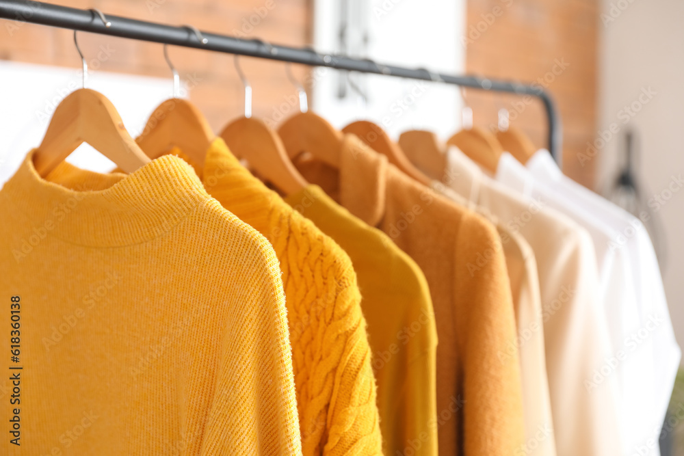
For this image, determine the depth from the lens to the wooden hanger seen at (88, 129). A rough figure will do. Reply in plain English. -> That's 111 cm.
